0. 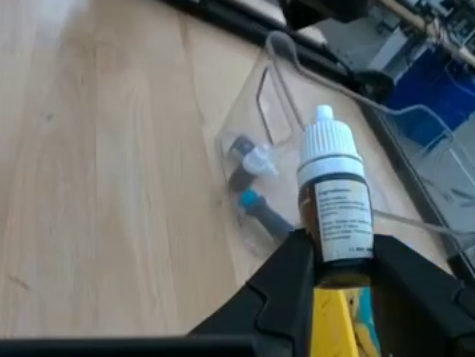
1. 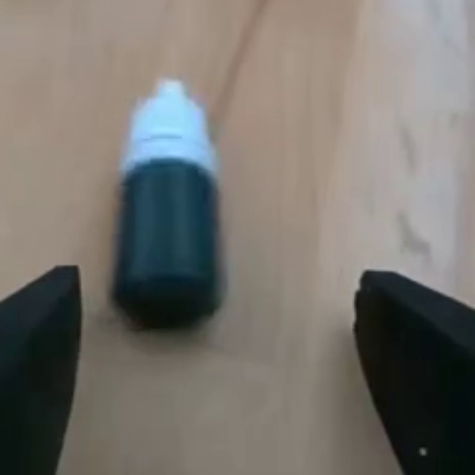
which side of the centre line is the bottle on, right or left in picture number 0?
Right.

